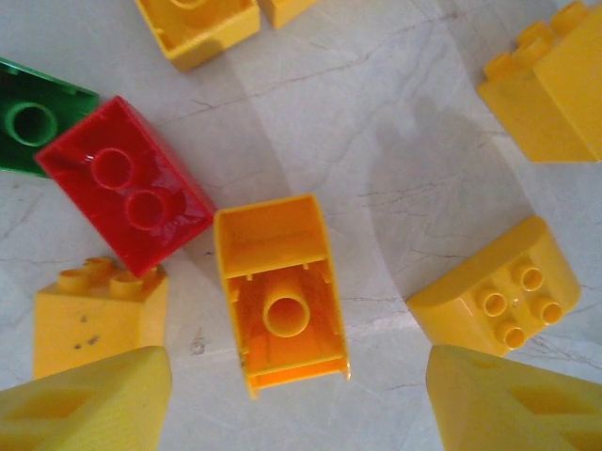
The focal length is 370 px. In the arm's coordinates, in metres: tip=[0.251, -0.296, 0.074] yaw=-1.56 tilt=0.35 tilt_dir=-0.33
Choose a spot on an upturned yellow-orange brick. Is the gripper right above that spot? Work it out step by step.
Upturned yellow-orange brick: at (283, 292)
Spot straight below the gripper: (292, 341)
Offset right in the image ~ -0.002 m
Offset up in the image ~ 0.015 m
Image right, in the arm's axes = (cos(yaw), sin(yaw)) = (cos(-1.56), sin(-1.56)) = (0.011, -1.000)
Image up, in the arm's axes = (-sin(yaw), cos(yaw)) = (1.000, 0.011)
Move = offset right * image right + offset up * image up = -0.002 * (0.011, -1.000) + 0.015 * (1.000, 0.011) = (0.015, 0.002) m
Goal = tip + move = (0.251, -0.296) + (0.015, 0.002) = (0.266, -0.294) m
Length of the move = sqrt(0.015**2 + 0.002**2) = 0.015 m
Lined up (within 0.02 m)? 0.015 < 0.02, so yes
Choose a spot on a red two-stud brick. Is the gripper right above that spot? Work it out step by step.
Red two-stud brick: at (127, 188)
Spot straight below the gripper: (292, 341)
Offset right in the image ~ -0.053 m
Offset up in the image ~ 0.045 m
Image right, in the arm's axes = (cos(yaw), sin(yaw)) = (cos(-1.56), sin(-1.56)) = (0.011, -1.000)
Image up, in the arm's axes = (-sin(yaw), cos(yaw)) = (1.000, 0.011)
Move = offset right * image right + offset up * image up = -0.053 * (0.011, -1.000) + 0.045 * (1.000, 0.011) = (0.044, 0.053) m
Goal = tip + move = (0.251, -0.296) + (0.044, 0.053) = (0.295, -0.243) m
Length of the move = sqrt(0.044**2 + 0.053**2) = 0.069 m
Lined up (within 0.02 m)? 0.069 >= 0.02, so no
